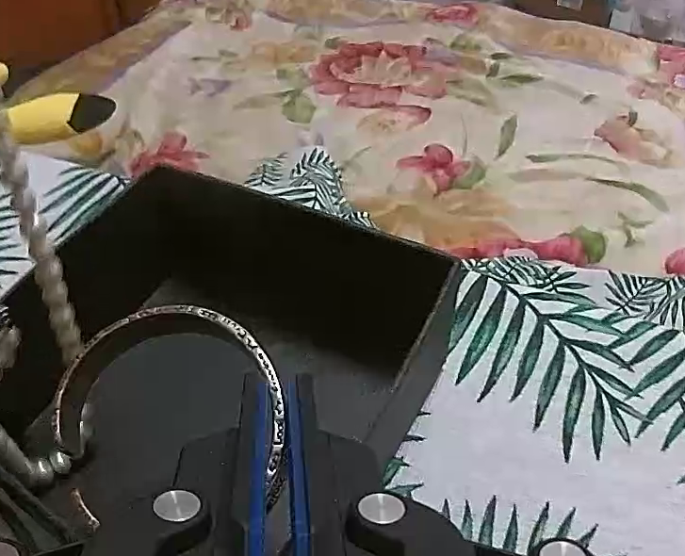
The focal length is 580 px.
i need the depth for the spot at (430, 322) about 16.0 cm
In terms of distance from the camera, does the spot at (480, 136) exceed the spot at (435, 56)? nope
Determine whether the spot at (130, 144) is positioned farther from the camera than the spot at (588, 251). yep
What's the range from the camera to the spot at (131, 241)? about 21.8 cm
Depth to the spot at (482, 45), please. about 107.0 cm
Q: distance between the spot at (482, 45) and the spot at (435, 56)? about 11.4 cm
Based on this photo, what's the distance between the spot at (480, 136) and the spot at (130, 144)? about 53.0 cm
